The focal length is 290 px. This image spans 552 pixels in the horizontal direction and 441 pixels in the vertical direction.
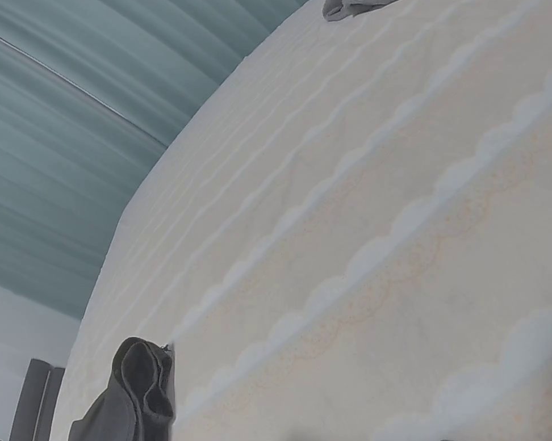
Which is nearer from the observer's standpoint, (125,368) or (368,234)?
(368,234)

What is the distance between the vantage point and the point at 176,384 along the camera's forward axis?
191 millimetres

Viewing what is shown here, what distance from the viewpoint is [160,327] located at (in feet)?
0.89

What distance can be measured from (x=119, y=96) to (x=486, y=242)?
5.594 ft

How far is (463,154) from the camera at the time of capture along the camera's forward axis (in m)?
0.13

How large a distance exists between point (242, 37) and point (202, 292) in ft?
4.94

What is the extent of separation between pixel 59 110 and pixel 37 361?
5.469 feet

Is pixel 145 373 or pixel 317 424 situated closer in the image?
pixel 317 424

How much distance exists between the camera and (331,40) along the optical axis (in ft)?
1.33

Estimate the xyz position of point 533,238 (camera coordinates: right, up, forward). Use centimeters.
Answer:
(9.1, 0.0, 8.4)

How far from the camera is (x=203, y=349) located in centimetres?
19.1

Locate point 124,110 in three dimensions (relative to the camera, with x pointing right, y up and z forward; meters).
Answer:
(-0.770, 0.595, 1.456)

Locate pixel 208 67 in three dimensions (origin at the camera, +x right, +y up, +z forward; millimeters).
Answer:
(-329, 769, 1438)

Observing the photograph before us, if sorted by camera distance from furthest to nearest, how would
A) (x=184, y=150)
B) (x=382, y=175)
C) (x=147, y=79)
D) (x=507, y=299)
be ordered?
(x=147, y=79) → (x=184, y=150) → (x=382, y=175) → (x=507, y=299)

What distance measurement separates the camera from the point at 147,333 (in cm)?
29.0

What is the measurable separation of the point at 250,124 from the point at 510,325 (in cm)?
40.3

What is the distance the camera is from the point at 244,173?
32.2cm

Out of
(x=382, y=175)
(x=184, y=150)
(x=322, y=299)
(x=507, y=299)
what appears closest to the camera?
(x=507, y=299)

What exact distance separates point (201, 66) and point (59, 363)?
7.036 ft

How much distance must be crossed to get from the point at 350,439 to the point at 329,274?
80 millimetres

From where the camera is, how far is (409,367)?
0.291ft

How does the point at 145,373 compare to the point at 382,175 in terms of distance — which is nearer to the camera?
the point at 382,175

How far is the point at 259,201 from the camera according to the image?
255 millimetres
